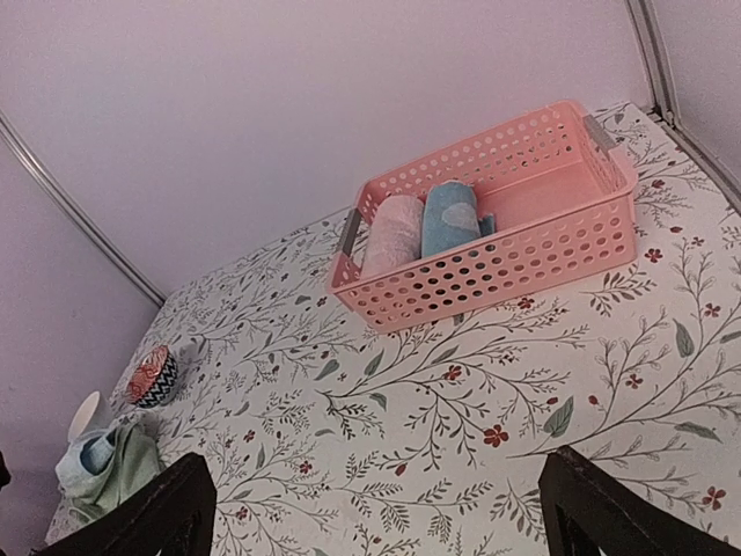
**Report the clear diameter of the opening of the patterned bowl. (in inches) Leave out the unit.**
4

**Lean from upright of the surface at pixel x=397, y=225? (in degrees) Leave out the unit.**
68

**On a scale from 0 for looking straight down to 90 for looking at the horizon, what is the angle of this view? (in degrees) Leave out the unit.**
58

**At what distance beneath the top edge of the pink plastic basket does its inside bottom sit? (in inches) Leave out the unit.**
3

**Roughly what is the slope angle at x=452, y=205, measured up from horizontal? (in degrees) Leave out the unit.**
10

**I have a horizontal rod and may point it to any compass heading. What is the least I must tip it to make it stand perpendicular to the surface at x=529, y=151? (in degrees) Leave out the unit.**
8

